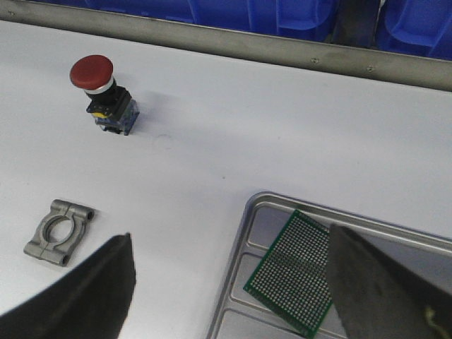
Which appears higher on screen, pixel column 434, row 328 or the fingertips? The fingertips
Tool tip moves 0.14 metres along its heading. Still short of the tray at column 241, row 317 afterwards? No
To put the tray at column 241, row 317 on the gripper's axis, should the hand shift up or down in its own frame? Down
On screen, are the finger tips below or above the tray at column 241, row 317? Above
